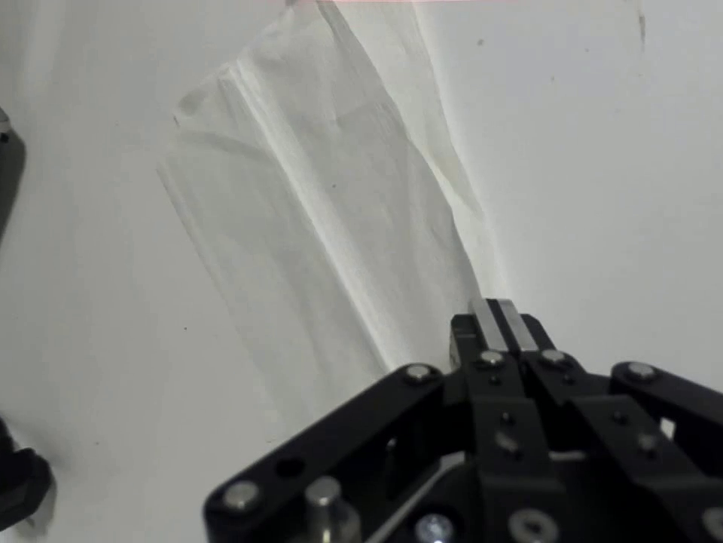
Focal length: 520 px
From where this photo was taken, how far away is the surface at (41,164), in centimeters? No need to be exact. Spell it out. thirty-eight centimetres
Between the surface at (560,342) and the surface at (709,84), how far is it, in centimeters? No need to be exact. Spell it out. ten centimetres
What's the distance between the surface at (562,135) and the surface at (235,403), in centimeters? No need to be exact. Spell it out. twenty-two centimetres
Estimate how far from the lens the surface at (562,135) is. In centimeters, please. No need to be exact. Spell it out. nineteen centimetres
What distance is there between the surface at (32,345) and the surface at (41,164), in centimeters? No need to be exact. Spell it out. thirteen centimetres
